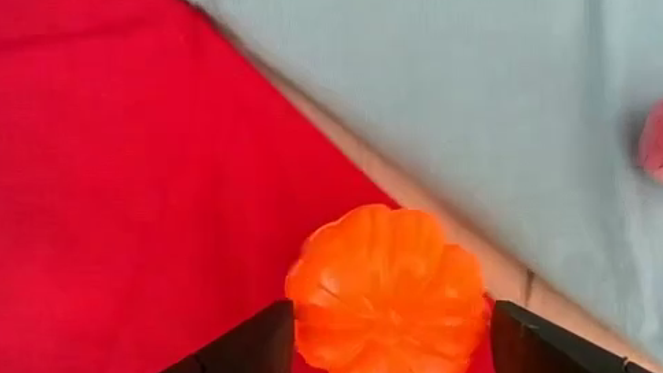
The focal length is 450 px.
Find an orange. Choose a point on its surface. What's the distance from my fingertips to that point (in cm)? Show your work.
Where the fingertips would meet: pixel (388, 319), depth ≈ 11.0 cm
Orange: pixel (386, 305), depth ≈ 10.2 cm
Forward = object depth − fingertip depth = 10.2 − 11.0 = -0.8 cm
Right of the fingertips ≈ -0.1 cm
Down from the fingertips ≈ -0.5 cm
Distance = √(forward² + right² + down²) = √((-0.8)² + (-0.1)² + (-0.5)²) = 0.9 cm
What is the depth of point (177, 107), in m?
0.120
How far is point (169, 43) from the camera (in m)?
0.118
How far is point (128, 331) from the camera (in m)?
0.126
